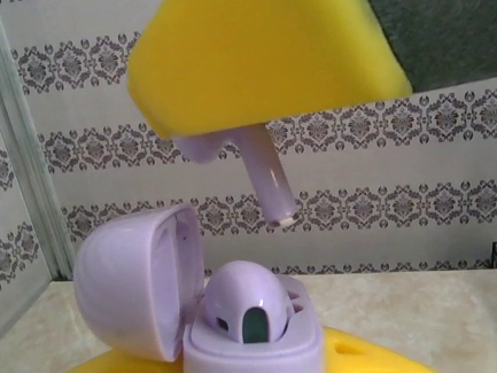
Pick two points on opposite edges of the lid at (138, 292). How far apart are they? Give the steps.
Real span: about 2.1 cm
Endpoints: (138, 212), (138, 355)
Span in the image = 355 - 212 = 143 px
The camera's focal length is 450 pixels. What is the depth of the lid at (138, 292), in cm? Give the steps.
Distance = focal length * real span / span in the image = 450 * 2.1 / 143 = 6.6 cm
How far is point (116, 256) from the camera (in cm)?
6.3
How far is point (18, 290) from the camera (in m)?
0.722
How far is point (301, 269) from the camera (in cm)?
75.4
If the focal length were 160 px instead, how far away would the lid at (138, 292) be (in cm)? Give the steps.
Distance = focal length * real span / span in the image = 160 * 2.1 / 143 = 2.3 cm
